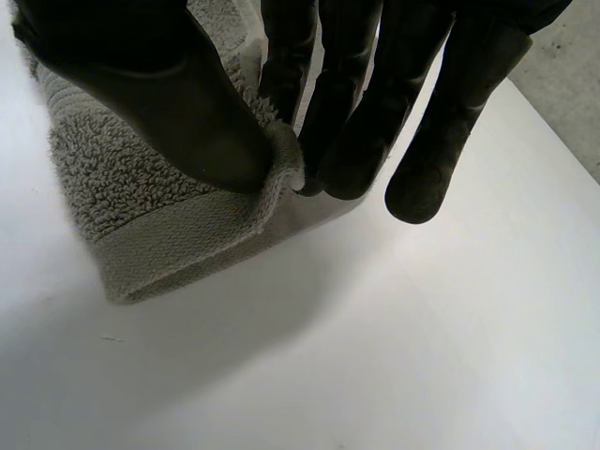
[INFO] the point at (457,286) camera range (meters): 0.255
[INFO] viewer distance to the point at (383,395) (meters): 0.181
[INFO] sensor-to-point at (407,307) distance (meters): 0.219
[INFO] nearest to cam (the point at (384,434)|the point at (433,324)): point at (384,434)
[INFO] distance from camera to the point at (427,300) (meters): 0.232
[INFO] lens-to-point at (532,114) distance (meters): 0.585
[INFO] measured distance the point at (427,300) to the point at (383,395) (meters): 0.074
[INFO] distance the point at (407,307) to the point at (384,434) (meters): 0.073
